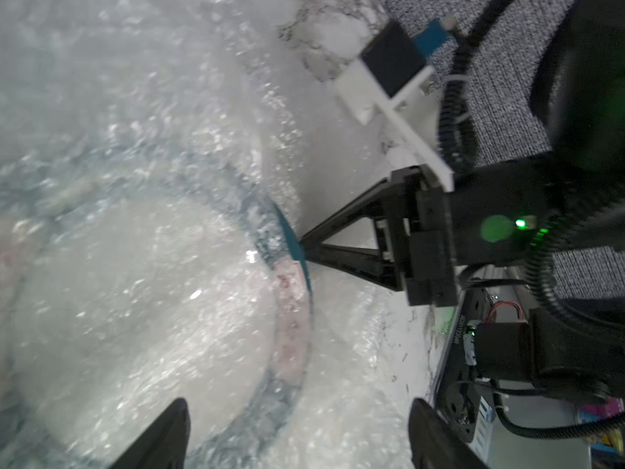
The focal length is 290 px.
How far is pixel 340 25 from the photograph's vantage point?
0.34m

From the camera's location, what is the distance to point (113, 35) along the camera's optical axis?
0.17m

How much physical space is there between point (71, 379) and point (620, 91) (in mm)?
250

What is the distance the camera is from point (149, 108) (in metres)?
0.17

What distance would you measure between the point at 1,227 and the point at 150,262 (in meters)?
0.06

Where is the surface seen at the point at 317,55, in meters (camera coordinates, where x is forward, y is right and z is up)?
(0.300, 0.004, 0.167)

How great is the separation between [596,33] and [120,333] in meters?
0.23

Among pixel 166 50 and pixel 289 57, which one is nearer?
pixel 166 50

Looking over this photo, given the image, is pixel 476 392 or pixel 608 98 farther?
pixel 476 392

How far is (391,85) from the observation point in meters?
0.16

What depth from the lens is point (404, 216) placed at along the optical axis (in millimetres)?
182

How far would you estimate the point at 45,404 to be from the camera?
11.7 cm

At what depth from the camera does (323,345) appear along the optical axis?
22.9 centimetres

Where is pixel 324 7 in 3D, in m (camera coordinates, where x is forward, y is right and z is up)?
(0.325, 0.011, 0.227)

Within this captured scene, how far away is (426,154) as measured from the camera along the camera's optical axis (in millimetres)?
163

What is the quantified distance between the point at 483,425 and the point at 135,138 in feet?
1.53

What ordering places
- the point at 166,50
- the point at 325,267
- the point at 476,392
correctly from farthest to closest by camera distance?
the point at 476,392 > the point at 325,267 > the point at 166,50

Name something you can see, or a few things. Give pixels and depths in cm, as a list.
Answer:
- plate (292, 305): 20.9 cm
